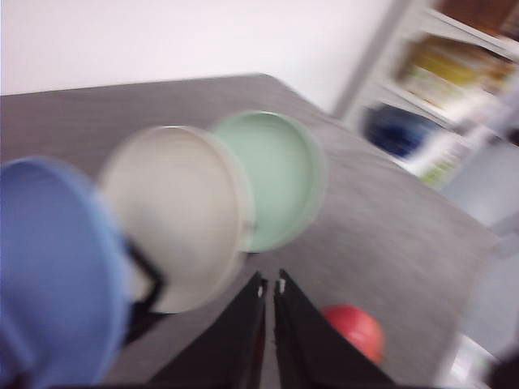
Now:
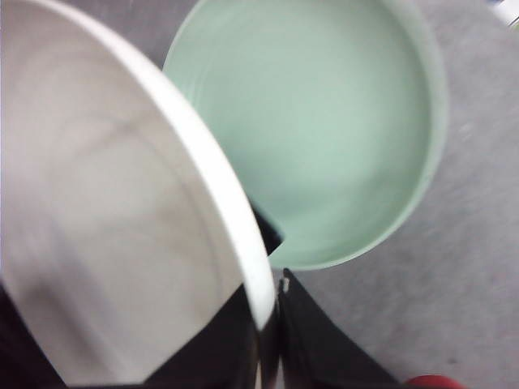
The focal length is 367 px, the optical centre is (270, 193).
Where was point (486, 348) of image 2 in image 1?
[383, 321]
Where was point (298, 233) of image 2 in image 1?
[263, 236]
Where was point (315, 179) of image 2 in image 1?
[271, 207]
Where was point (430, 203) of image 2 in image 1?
[344, 244]
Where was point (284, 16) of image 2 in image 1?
[254, 134]
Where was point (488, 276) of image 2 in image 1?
[383, 285]
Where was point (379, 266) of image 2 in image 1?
[313, 271]
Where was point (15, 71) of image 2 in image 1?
[156, 137]
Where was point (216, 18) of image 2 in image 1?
[223, 135]
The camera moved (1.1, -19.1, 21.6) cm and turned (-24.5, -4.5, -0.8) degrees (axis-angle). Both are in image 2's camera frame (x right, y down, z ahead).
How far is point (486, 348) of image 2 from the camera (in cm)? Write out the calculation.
Match in image 1: (383, 321)
Lens distortion: small
With the camera's turn undone = (383, 321) rotated by (24.5, 4.5, 0.8) degrees = (408, 162)
Shift in y = 162 - 348 = -186 px
Pixels from centre = 162 - 193 = -31 px
Depth = (focal length * move down - pixels from centre * move ahead) / shift = (367 * (-19.1) - (-31) * 21.6) / (-186) = (-7009.7 - (-669.6)) / (-186) = -6340.1 / (-186) = 34.1 cm
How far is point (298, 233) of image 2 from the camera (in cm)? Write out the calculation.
Match in image 1: (263, 236)
Lens distortion: small
With the camera's turn undone = (263, 236) rotated by (24.5, 4.5, 0.8) degrees = (293, 75)
Shift in y = 75 - 233 = -158 px
Pixels from centre = 75 - 193 = -118 px
Depth = (focal length * move down - pixels from centre * move ahead) / shift = (367 * (-19.1) - (-118) * 21.6) / (-158) = (-7009.7 - (-2548.8)) / (-158) = -4460.9 / (-158) = 28.2 cm
